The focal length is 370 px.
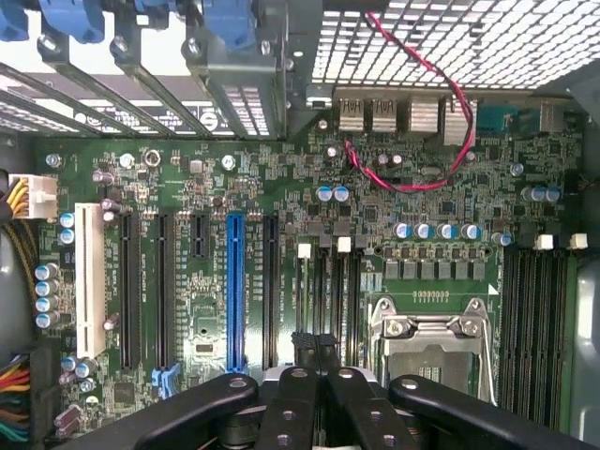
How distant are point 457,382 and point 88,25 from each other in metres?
0.246

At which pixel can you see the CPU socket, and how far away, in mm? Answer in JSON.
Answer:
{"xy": [431, 338], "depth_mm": 216}

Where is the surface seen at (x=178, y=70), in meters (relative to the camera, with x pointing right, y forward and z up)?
(-0.038, 0.115, 0.050)

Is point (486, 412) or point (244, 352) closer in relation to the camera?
point (486, 412)

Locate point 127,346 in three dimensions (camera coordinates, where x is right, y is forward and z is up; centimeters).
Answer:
(-9.9, 21.1, -6.7)

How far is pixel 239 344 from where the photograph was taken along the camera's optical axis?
0.698ft

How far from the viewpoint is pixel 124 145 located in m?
0.213

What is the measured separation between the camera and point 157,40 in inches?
4.16

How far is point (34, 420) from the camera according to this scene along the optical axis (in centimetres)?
19.5

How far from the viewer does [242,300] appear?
21.2 centimetres

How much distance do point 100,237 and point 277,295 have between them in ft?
0.352

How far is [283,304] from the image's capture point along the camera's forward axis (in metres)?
0.220

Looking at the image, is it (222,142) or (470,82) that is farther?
(222,142)

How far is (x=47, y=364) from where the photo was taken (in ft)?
0.669

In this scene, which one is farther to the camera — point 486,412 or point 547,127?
point 547,127

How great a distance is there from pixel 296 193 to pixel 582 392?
0.212m

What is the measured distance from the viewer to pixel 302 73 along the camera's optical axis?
0.539 feet

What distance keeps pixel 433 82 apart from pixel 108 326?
0.214 meters
